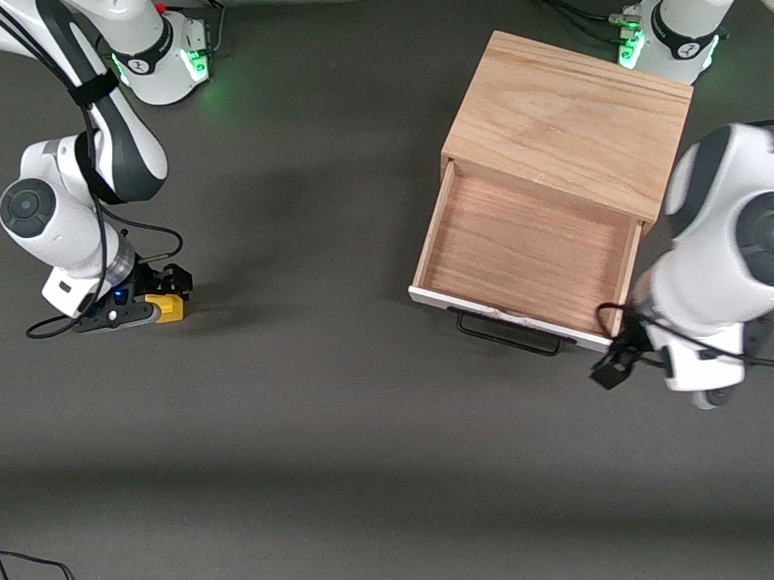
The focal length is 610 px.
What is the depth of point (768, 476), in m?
0.96
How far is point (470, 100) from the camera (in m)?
0.99
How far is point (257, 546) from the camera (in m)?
0.97
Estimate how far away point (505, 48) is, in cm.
101.8
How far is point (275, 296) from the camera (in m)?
1.11
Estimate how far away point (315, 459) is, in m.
1.01
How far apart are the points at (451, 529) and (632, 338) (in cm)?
49.3
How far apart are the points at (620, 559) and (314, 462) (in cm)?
50.0
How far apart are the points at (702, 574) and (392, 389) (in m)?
0.55
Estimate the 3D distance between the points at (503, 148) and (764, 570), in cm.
75.4
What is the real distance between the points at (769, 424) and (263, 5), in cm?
128.4
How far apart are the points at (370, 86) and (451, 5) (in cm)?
26.7
